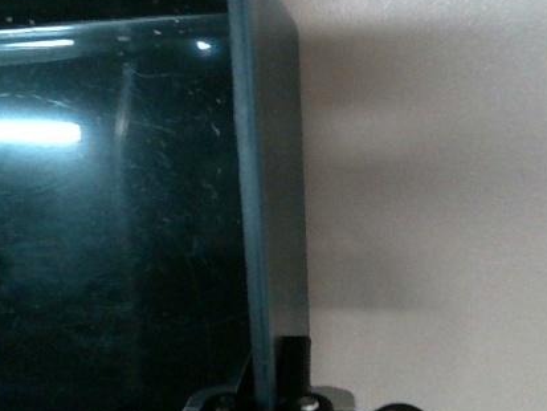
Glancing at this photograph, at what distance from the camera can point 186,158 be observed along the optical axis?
22.3 cm

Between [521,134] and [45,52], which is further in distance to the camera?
[45,52]

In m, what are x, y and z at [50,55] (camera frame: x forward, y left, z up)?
(0.222, 0.094, 0.064)

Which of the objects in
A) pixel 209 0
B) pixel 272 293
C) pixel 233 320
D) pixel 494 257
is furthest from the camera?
pixel 233 320

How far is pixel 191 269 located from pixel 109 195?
0.050 meters

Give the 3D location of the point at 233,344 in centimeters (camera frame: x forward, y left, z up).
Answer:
(24.3, 1.8, -6.4)

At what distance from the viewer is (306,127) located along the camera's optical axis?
0.694 ft

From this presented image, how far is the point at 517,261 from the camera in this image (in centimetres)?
20.9

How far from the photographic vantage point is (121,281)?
0.813 ft

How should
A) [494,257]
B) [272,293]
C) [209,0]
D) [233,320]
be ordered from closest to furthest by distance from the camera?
[272,293], [209,0], [494,257], [233,320]

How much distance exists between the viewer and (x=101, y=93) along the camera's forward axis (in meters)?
0.222

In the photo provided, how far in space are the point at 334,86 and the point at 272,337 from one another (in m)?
0.114

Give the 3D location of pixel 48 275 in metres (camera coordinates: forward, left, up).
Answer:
(0.255, 0.107, -0.033)

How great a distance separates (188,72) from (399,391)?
0.175m

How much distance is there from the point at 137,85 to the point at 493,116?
0.477ft

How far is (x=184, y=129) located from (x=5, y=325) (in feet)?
0.464

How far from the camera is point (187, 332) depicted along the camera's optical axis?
0.808 feet

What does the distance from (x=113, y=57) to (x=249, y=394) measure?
0.498ft

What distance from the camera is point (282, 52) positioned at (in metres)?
0.152

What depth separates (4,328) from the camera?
269mm

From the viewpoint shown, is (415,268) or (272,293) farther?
(415,268)

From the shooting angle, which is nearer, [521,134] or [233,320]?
[521,134]

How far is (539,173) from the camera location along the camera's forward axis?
0.636 ft
